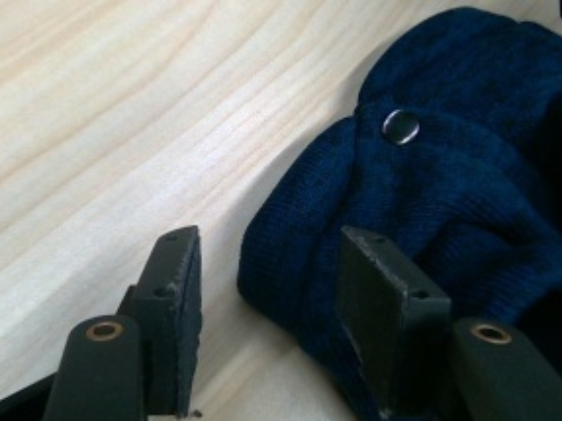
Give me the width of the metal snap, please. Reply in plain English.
1.2 centimetres, roughly.
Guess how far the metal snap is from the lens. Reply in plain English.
The metal snap sits about 14.7 centimetres away.
